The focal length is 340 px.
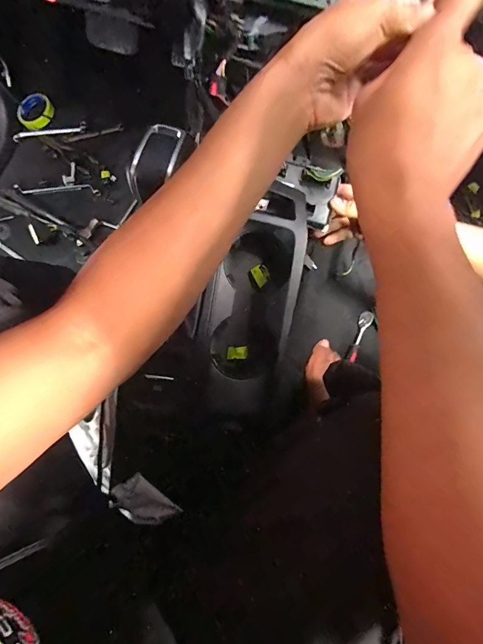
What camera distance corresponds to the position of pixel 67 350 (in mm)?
236

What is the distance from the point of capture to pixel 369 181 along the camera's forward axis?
0.219m

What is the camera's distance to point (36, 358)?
224 mm

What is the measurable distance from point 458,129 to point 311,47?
118mm

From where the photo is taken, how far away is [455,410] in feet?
0.514

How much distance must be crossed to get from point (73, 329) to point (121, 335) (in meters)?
0.033

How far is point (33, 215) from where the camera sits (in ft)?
2.827

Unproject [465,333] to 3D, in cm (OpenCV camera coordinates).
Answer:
(10.7, 0.6, 16.4)

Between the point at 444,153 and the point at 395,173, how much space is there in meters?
0.035

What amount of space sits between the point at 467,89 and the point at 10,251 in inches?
38.29

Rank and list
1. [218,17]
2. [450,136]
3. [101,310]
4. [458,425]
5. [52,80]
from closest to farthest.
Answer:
[458,425]
[450,136]
[101,310]
[218,17]
[52,80]

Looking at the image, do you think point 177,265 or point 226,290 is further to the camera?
point 226,290

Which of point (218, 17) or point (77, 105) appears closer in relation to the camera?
point (218, 17)

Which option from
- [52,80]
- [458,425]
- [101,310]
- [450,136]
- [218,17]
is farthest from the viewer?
[52,80]

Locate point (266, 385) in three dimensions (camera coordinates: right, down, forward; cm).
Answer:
(3.4, 8.6, 46.9)

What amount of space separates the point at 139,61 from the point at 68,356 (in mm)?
890

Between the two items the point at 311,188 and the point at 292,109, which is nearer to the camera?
the point at 292,109

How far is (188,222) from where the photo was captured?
26.6 centimetres

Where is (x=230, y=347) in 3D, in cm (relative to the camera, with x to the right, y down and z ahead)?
(-1.7, 3.8, 51.8)

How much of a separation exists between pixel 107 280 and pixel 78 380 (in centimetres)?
7.5

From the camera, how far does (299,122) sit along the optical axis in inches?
10.65

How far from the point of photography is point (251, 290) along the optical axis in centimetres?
51.0

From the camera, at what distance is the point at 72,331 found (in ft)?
0.788
